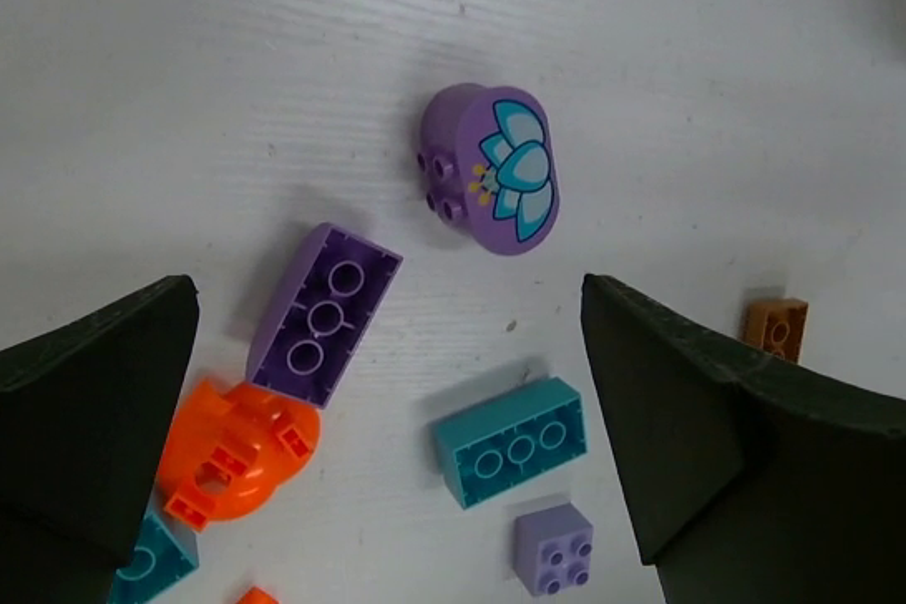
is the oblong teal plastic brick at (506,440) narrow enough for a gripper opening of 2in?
Yes.
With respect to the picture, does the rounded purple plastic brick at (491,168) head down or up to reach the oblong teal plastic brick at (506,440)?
Down.
